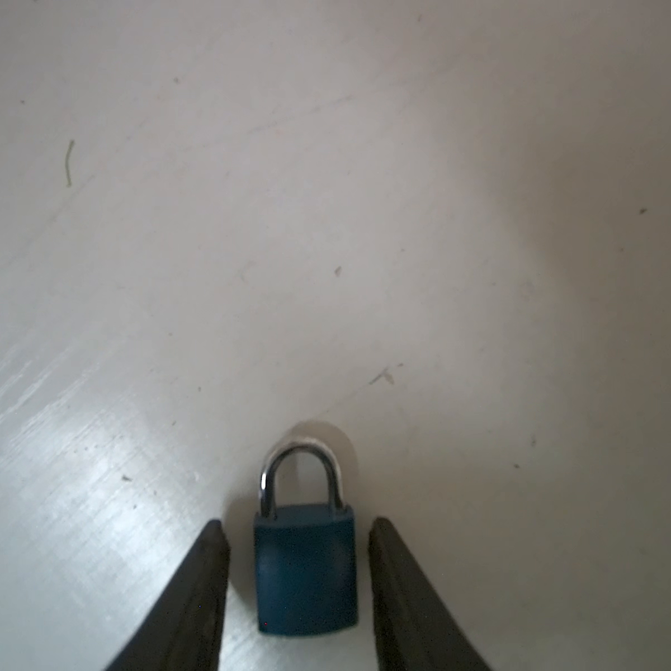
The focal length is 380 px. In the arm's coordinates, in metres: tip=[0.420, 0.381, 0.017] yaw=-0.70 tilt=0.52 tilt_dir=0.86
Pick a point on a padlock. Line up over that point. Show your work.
Padlock: at (304, 572)
Spot straight below the gripper: (295, 541)
Gap right in the picture ≈ 0.002 m
Gap up in the picture ≈ -0.004 m
Picture right, in the arm's axes = (cos(yaw), sin(yaw)) = (cos(-0.70), sin(-0.70)) = (0.765, -0.644)
Picture up, in the arm's axes = (-sin(yaw), cos(yaw)) = (0.644, 0.765)
Move = gap right × picture right + gap up × picture up = 0.002 × (0.765, -0.644) + (-0.004) × (0.644, 0.765) = (-0.001, -0.004) m
Target = tip + move = (0.420, 0.381) + (-0.001, -0.004) = (0.419, 0.377) m
Length of the move = √((-0.001)² + (-0.004)²) = 0.004 m
Lined up to begin with (within 0.02 m)? 0.004 < 0.02, so yes
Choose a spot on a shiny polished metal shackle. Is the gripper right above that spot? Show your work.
Shiny polished metal shackle: at (268, 488)
Spot straight below the gripper: (295, 541)
Gap right in the picture ≈ -0.007 m
Gap up in the picture ≈ 0.011 m
Picture right, in the arm's axes = (cos(yaw), sin(yaw)) = (cos(-0.70), sin(-0.70)) = (0.765, -0.644)
Picture up, in the arm's axes = (-sin(yaw), cos(yaw)) = (0.644, 0.765)
Move = gap right × picture right + gap up × picture up = -0.007 × (0.765, -0.644) + 0.011 × (0.644, 0.765) = (0.002, 0.013) m
Target = tip + move = (0.420, 0.381) + (0.002, 0.013) = (0.422, 0.394) m
Length of the move = √(0.002² + 0.013²) = 0.013 m
Lined up (within 0.02 m)? 0.013 < 0.02, so yes
